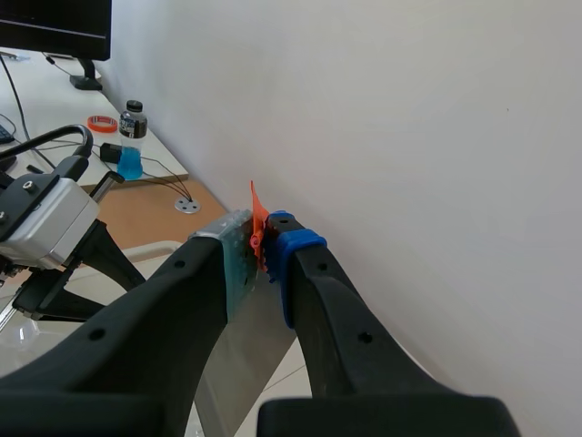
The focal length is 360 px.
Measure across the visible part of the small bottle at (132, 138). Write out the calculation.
Actual size ≈ 22.7 cm
Edge pixels: (130, 180), (134, 100)
Size in pixels = √((134 - 130)² + (180 - 100)²) = 80 px
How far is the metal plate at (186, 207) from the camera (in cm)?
99.4
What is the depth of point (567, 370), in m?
0.521
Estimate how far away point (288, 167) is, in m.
0.854
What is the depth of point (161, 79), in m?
1.193
